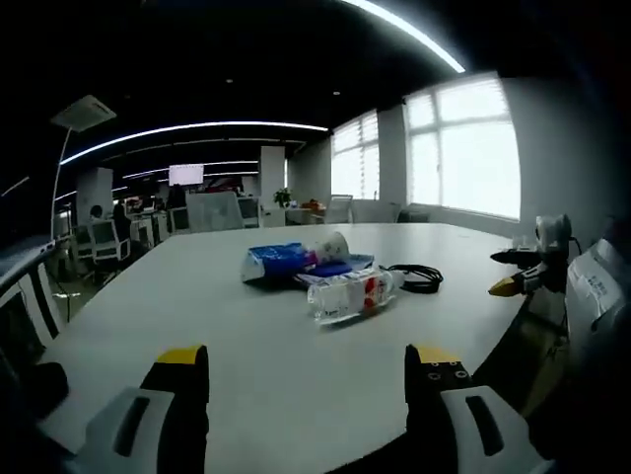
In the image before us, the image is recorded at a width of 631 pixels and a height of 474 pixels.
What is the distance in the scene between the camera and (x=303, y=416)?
133mm

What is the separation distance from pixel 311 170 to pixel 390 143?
3145 mm

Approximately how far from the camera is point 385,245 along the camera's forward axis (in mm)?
750

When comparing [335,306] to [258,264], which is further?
[258,264]

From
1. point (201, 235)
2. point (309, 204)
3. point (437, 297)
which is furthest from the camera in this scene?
point (309, 204)

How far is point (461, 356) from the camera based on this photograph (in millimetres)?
176

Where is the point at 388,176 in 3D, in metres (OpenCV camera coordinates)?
(1.284, -1.240, 3.141)

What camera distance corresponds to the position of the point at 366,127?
355.3 centimetres

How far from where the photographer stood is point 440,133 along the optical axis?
203.5cm

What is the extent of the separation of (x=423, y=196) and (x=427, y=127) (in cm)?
101.0

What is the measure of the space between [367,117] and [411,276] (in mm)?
4171

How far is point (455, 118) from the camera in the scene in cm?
173.3

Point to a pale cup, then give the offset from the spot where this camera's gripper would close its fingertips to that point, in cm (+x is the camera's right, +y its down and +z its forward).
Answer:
(328,244), offset (4.2, -6.6, 35.0)

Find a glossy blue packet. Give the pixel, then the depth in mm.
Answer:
(280, 262), 371 mm

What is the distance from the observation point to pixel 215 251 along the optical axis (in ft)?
2.184

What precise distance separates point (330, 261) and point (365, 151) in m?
3.918

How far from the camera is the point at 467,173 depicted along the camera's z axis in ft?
5.902

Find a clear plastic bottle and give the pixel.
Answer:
[350,294]

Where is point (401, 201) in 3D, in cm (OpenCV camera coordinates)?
(139.1, -75.8, 294.9)

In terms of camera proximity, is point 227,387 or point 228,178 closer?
point 227,387
